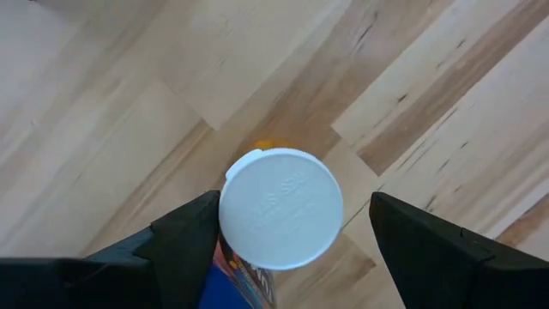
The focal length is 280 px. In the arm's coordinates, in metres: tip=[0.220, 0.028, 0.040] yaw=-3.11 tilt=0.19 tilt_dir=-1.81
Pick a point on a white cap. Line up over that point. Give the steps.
White cap: pixel (280, 202)
Where the gripper would land: (301, 204)
Gap right in the picture ≈ -0.009 m
Gap up in the picture ≈ 0.006 m
Picture right, in the arm's axes = (cos(yaw), sin(yaw)) = (cos(-3.11), sin(-3.11)) = (-1.000, -0.032)
Picture up, in the arm's axes = (-sin(yaw), cos(yaw)) = (0.032, -1.000)
Move = gap right × picture right + gap up × picture up = -0.009 × (-1.000, -0.032) + 0.006 × (0.032, -1.000) = (0.009, -0.006) m
Goal = tip + move = (0.220, 0.028) + (0.009, -0.006) = (0.229, 0.022) m
Distance to move = √(0.009² + (-0.006)²) = 0.011 m
Lined up before moving (within 0.02 m)? 0.011 < 0.02, so yes
